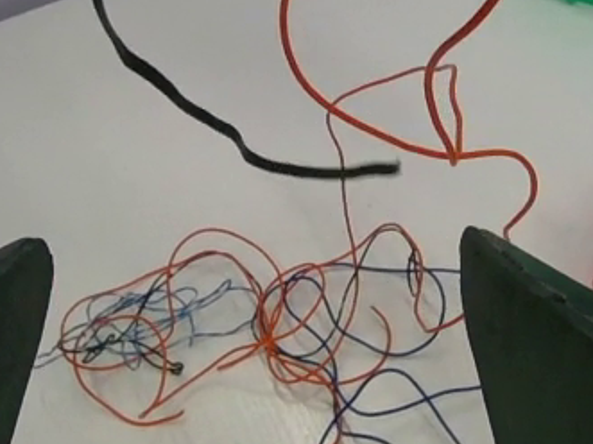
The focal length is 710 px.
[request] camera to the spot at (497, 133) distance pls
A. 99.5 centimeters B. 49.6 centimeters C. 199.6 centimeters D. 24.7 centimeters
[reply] B
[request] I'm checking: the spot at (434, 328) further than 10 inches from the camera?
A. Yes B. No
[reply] A
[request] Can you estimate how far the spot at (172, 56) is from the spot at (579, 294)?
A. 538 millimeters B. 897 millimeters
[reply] A
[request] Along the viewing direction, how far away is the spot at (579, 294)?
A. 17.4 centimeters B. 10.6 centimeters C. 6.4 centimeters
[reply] B
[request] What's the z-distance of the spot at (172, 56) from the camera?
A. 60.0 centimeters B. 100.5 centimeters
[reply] A
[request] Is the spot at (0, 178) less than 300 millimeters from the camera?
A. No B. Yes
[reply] A
